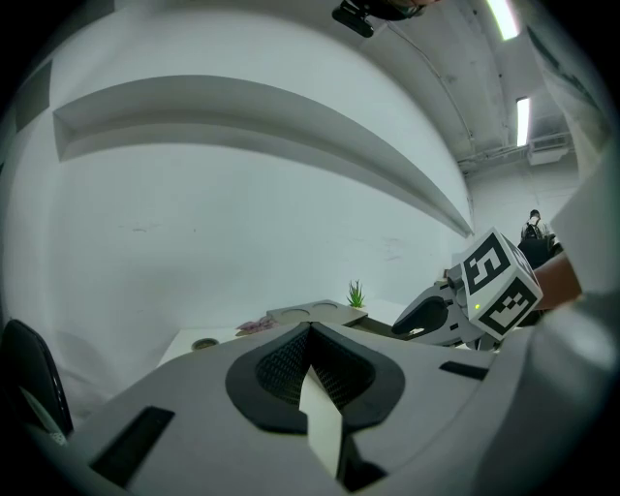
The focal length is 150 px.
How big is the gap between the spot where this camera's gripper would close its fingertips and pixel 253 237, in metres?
0.382

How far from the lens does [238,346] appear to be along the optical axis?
0.224 feet

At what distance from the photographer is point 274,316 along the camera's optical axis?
0.380m

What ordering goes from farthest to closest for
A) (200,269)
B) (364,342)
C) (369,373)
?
(200,269) > (364,342) > (369,373)

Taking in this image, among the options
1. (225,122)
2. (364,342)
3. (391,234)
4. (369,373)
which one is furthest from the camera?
(391,234)

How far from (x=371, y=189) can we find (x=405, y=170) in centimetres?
31.3

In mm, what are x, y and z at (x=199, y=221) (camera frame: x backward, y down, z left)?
(-363, -80, 320)

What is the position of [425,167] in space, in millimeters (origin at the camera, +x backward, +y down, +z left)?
(-760, -557, -791)

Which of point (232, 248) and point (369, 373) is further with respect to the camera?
point (232, 248)

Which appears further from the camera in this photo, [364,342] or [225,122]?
[225,122]

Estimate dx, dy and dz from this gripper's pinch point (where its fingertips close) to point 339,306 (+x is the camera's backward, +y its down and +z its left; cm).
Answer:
(-35.2, 13.9, -9.3)

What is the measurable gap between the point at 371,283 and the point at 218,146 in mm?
845

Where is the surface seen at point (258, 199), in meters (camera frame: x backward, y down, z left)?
(-0.447, -0.162, 0.166)

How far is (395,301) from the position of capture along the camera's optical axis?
77.0 cm

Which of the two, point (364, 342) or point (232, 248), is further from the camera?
point (232, 248)

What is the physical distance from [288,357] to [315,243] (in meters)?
0.469

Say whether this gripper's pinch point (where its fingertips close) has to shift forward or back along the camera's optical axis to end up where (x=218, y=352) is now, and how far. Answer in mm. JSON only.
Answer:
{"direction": "back", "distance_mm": 50}

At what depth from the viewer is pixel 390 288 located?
74.6 centimetres

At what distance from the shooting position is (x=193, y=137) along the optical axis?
34.4 cm

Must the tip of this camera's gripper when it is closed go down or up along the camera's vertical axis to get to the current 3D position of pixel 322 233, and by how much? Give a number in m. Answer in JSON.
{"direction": "up", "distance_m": 0.110}

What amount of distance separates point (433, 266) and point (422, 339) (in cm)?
137.5

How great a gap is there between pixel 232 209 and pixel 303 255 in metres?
0.276

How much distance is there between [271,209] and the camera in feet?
1.530

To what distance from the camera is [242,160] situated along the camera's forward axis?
0.425 m

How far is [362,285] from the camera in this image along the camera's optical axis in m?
0.640

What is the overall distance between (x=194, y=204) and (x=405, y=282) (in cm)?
112.0

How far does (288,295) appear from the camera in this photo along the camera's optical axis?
18.79 inches
